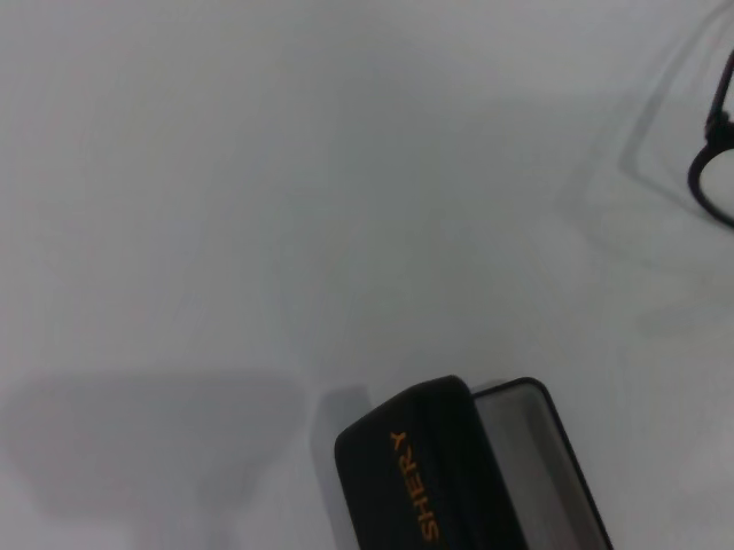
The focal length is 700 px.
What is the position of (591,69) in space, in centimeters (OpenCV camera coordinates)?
(10.4, -9.4, 31.7)

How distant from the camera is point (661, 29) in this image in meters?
0.324

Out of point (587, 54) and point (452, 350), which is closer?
point (452, 350)

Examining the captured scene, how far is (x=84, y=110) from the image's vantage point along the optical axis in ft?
1.011

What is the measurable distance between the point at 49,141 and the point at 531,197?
0.677ft

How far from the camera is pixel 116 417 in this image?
257 millimetres

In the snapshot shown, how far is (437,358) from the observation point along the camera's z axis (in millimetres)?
267

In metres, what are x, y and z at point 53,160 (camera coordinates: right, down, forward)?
(-0.130, -0.050, 0.299)

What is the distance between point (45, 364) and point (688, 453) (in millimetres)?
240

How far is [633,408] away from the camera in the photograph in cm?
26.2

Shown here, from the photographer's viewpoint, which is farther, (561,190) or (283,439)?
(561,190)

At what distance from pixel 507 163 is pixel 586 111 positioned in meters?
0.045

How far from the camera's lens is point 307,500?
24.8 centimetres

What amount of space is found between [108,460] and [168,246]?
0.280 ft

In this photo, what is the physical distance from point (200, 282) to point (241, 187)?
4.5cm

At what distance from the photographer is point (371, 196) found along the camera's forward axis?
0.293m

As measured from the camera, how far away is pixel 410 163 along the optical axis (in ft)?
0.983

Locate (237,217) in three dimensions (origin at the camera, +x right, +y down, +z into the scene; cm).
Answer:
(-5.0, -2.6, 29.0)

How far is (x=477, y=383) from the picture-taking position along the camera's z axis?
0.866 feet

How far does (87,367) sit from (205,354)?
0.144ft
